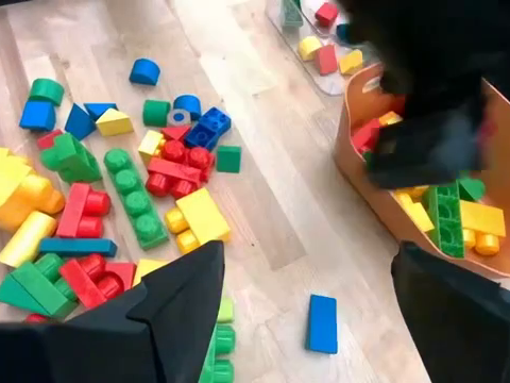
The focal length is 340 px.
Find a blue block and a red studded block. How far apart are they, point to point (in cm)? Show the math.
Blue block: pixel (321, 336), depth ~ 35.9 cm
Red studded block: pixel (87, 205), depth ~ 38.4 cm
Gap across the image ~ 29.3 cm
Depth gap = 38.4 - 35.9 = 2.5 cm
Straight-line distance = sqrt(gap across the image**2 + depth gap**2) = sqrt(29.3**2 + 2.5**2) = 29.4 cm
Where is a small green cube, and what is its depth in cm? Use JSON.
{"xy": [228, 154], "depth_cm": 44.9}
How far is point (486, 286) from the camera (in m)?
0.07
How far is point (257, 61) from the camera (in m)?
0.55
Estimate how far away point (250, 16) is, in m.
0.60
